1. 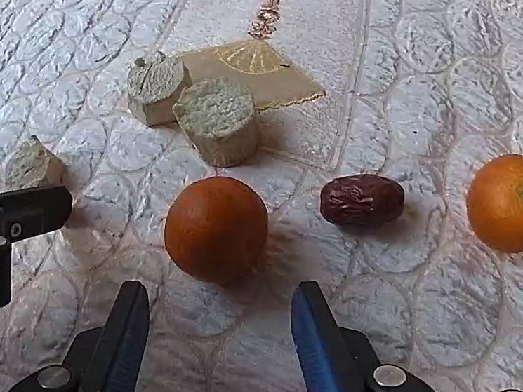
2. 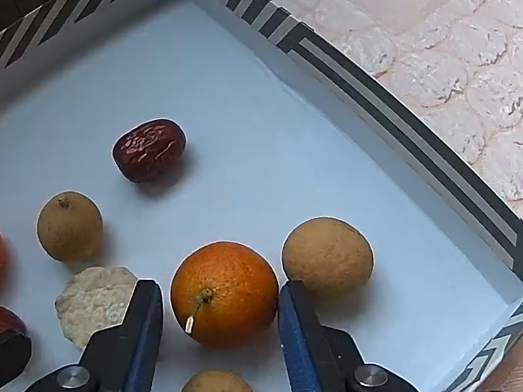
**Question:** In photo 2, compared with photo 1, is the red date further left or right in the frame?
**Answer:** left

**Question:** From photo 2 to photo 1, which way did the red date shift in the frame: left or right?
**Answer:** right

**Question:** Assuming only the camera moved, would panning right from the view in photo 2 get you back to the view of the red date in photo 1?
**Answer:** no

